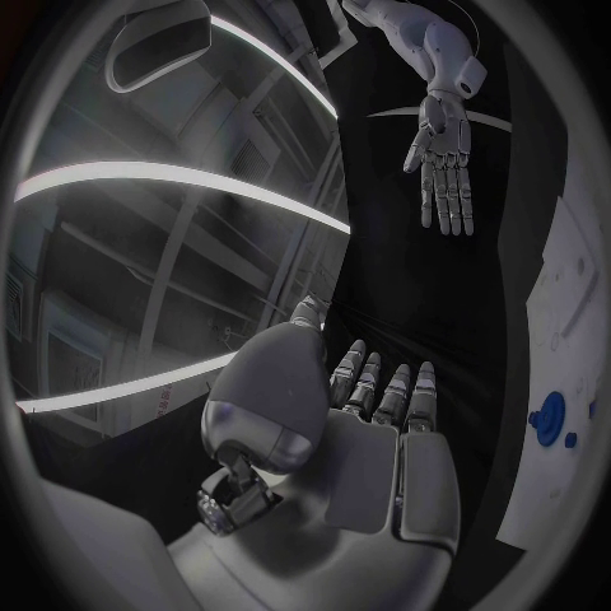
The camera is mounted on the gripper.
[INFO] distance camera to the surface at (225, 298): 222.8 centimeters.
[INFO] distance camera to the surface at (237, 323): 242.3 centimeters.
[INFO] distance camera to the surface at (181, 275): 176.2 centimeters.
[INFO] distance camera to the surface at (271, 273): 250.1 centimeters.
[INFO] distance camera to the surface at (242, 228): 205.3 centimeters.
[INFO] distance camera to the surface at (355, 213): 139.8 centimeters.
